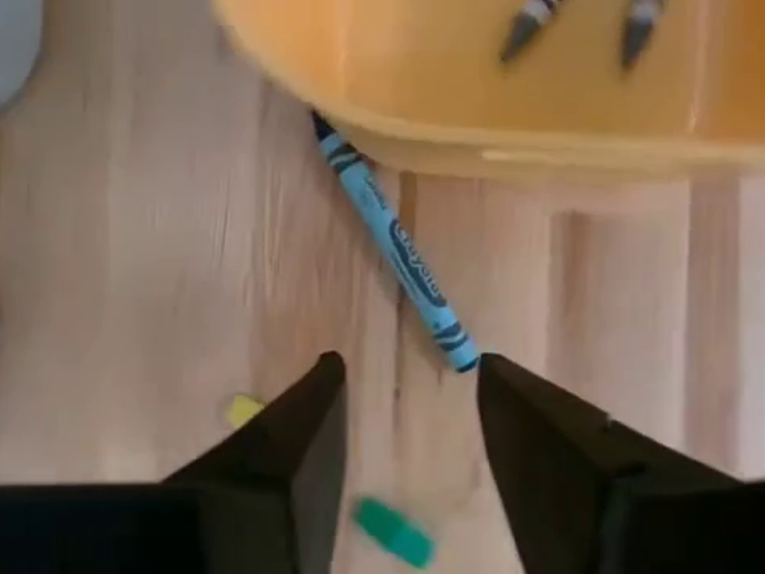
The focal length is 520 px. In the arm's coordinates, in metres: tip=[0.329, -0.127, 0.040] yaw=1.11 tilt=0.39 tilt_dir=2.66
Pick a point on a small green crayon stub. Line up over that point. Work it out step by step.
Small green crayon stub: pixel (389, 531)
Spot straight below the gripper: (406, 352)
Error right in the picture: about -0.006 m
Error up in the picture: about -0.053 m
Picture right, in the arm's axes = (cos(yaw), sin(yaw)) = (cos(1.11), sin(1.11)) = (0.445, 0.896)
Picture up, in the arm's axes = (-sin(yaw), cos(yaw)) = (-0.896, 0.445)
Move = error right * picture right + error up * picture up = -0.006 * (0.445, 0.896) + (-0.053) * (-0.896, 0.445) = (0.045, -0.029) m
New position = tip + move = (0.329, -0.127) + (0.045, -0.029) = (0.374, -0.156) m
Distance to move = sqrt(0.045^2 + (-0.029)^2) = 0.054 m
Lined up to begin with (within 0.02 m)? 0.054 >= 0.02, so no
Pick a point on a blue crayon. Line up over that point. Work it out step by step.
Blue crayon: pixel (397, 265)
Spot straight below the gripper: (406, 352)
Error right in the picture: about -0.003 m
Error up in the picture: about 0.025 m
Picture right, in the arm's axes = (cos(yaw), sin(yaw)) = (cos(1.11), sin(1.11)) = (0.445, 0.896)
Picture up, in the arm's axes = (-sin(yaw), cos(yaw)) = (-0.896, 0.445)
Move = error right * picture right + error up * picture up = -0.003 * (0.445, 0.896) + 0.025 * (-0.896, 0.445) = (-0.024, 0.008) m
New position = tip + move = (0.329, -0.127) + (-0.024, 0.008) = (0.305, -0.119) m
Distance to move = sqrt((-0.024)^2 + 0.008^2) = 0.025 m
Lined up to begin with (within 0.02 m)? 0.025 >= 0.02, so no
